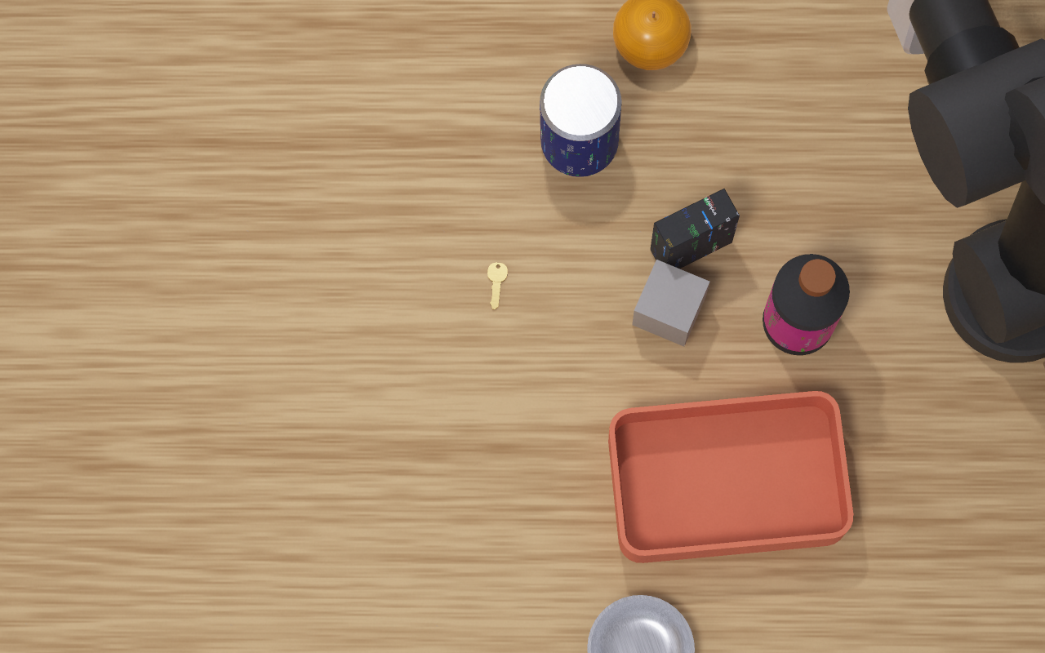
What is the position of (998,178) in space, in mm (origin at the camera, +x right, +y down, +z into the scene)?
(367, -114, 1613)

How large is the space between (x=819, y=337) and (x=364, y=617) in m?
0.48

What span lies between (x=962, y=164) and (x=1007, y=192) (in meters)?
0.40

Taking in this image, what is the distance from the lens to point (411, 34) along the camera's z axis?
202.3 cm

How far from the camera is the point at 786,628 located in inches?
73.79

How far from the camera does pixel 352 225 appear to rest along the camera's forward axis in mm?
1976

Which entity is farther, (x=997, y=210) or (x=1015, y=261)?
(x=997, y=210)

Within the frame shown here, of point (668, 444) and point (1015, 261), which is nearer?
point (1015, 261)

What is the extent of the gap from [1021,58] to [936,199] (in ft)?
1.20

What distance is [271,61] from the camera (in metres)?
2.02

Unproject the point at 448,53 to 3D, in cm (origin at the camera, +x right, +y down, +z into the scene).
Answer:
(-7.1, -26.3, 201.8)

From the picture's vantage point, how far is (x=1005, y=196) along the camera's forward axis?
197.2cm

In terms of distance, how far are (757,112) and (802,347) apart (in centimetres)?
24.3

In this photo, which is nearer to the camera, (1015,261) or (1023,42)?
(1015,261)

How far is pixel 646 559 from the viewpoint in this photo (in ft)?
6.14

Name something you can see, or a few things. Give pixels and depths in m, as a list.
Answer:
- can [580, 120]: 1.882 m
- key [496, 280]: 1.957 m

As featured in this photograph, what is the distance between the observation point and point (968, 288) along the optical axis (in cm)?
188.2

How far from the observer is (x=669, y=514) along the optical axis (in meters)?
1.90
